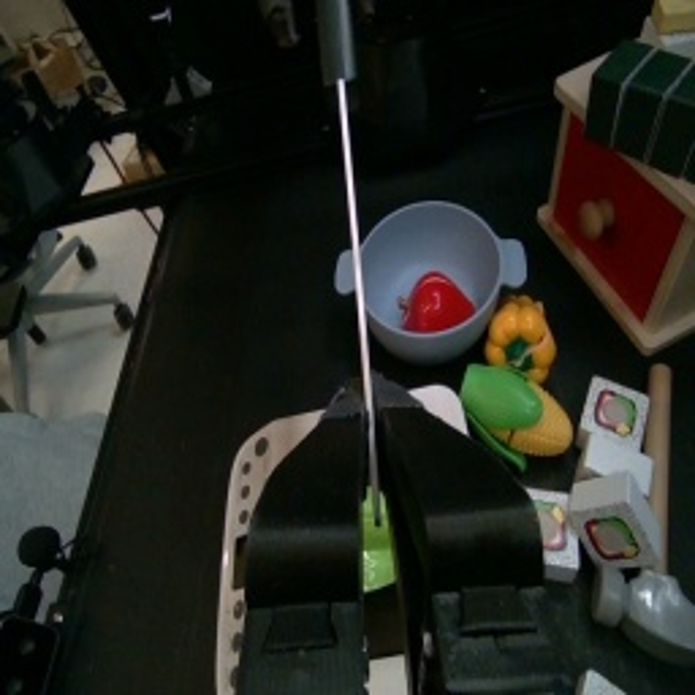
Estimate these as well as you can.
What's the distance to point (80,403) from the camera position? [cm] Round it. About 184 centimeters.
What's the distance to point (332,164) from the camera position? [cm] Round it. About 59 centimeters.
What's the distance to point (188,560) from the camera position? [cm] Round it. About 34 centimeters.
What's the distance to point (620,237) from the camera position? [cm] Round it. About 34 centimeters.
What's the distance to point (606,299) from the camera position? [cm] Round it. About 36 centimeters.
